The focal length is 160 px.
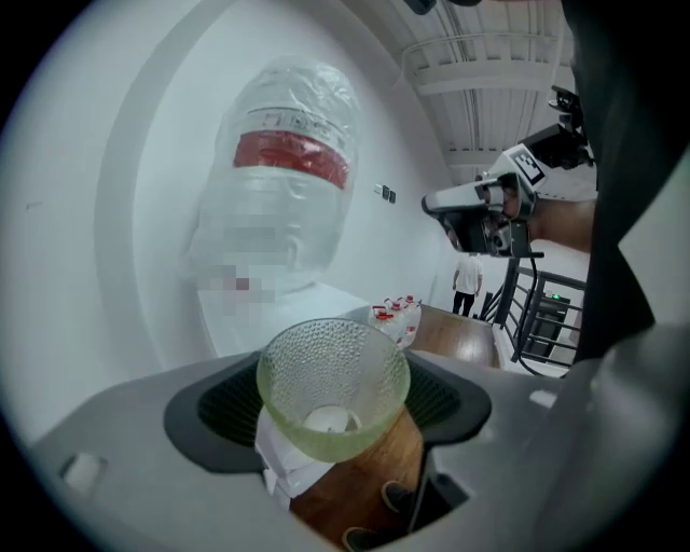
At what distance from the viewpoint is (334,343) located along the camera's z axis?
0.098 meters

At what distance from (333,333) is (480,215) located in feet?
0.885

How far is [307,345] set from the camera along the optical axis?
9.7 cm

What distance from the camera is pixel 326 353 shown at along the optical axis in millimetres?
97

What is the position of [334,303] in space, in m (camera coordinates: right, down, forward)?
(-0.021, 0.054, 0.284)

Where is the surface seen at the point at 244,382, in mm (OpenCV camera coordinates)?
(-56, 60, 70)

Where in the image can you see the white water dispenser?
(284, 307)

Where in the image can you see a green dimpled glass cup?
(333, 386)

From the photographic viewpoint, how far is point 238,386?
0.066 m

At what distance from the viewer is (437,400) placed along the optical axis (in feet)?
0.205

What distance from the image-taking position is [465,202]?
7.65 inches

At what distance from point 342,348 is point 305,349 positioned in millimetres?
23

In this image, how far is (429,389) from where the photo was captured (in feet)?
0.229

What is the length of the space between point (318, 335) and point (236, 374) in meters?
0.052

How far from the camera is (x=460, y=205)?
0.200m
